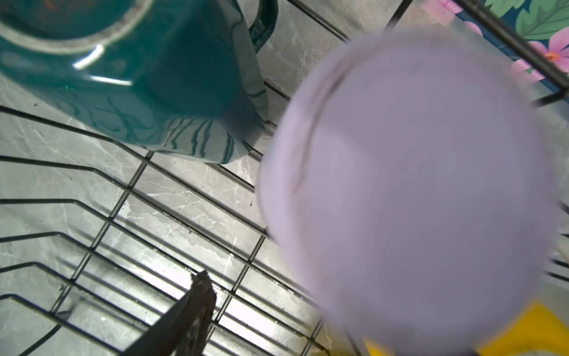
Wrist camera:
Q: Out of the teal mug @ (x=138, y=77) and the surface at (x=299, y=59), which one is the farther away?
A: the surface at (x=299, y=59)
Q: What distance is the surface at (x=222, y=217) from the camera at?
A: 17.9 centimeters
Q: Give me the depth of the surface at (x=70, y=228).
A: 16.5 centimeters
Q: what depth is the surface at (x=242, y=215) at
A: 18.1 centimeters
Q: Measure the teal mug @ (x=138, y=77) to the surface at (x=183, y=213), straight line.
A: 14.9 centimeters
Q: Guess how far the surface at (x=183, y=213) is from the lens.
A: 17.5 centimeters
